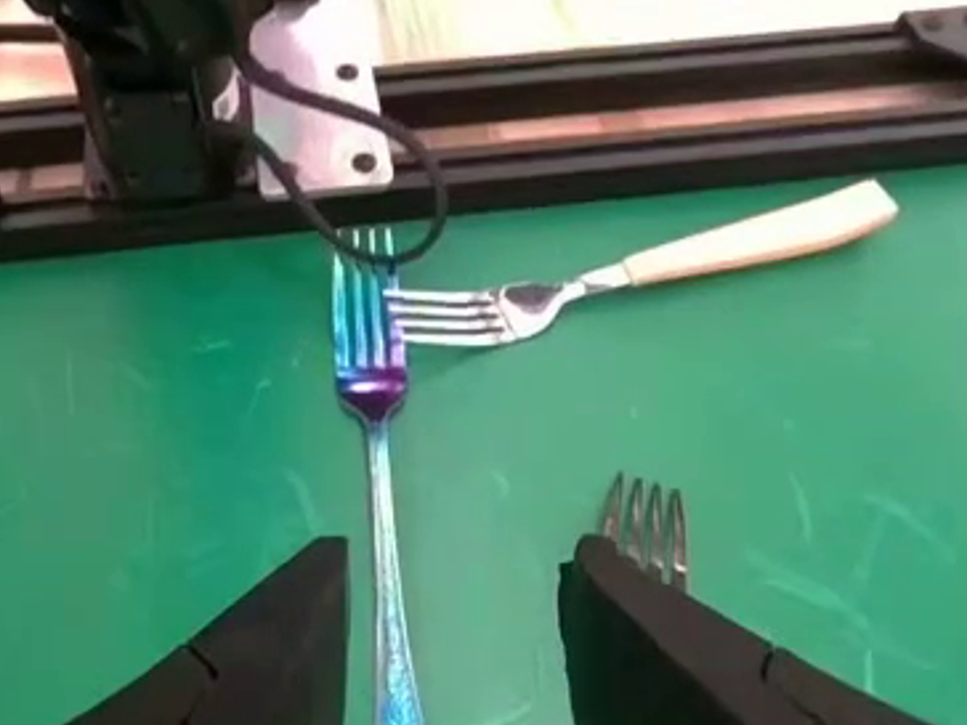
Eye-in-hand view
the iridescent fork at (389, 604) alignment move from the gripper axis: Left by 0.6 cm, then down by 8.5 cm.
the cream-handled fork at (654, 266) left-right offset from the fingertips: Right by 9.5 cm.
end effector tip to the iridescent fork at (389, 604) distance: 15.6 cm.
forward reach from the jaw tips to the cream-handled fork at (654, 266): 22.8 cm.
